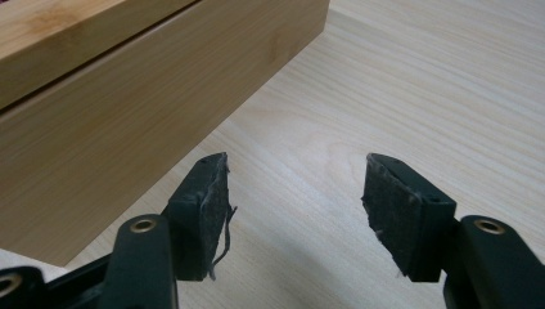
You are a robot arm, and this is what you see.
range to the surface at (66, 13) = 7.8 centimetres
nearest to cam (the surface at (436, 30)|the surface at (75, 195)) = the surface at (75, 195)
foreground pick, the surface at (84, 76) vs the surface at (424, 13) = the surface at (84, 76)
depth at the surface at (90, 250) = 12.9 centimetres
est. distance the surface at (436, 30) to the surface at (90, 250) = 29.2 centimetres
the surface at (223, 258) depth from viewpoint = 13.0 centimetres
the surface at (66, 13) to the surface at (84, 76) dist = 1.8 centimetres
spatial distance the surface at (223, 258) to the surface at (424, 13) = 26.7 centimetres
